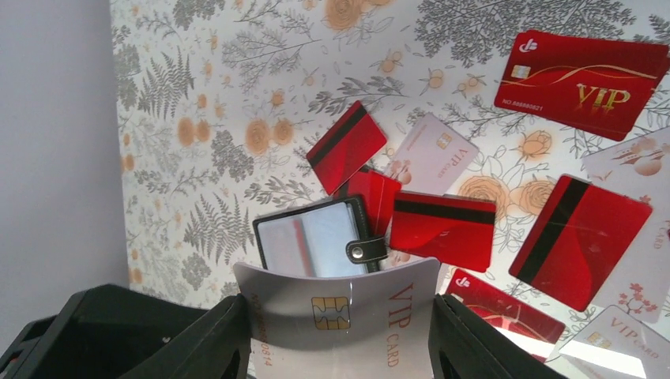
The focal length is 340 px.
Query: in the picture, is the card holder at 317,241 down or up relative to the pale pink VIP card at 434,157?
Result: Down
Query: With the card holder at 317,241 as the goal, is the required motion of the pale pink VIP card to the left or to the right in the image?
Result: Left
Query: Is the pale pink VIP card narrow enough to fit between fingers with a 4 centimeters opening?
Result: Nope
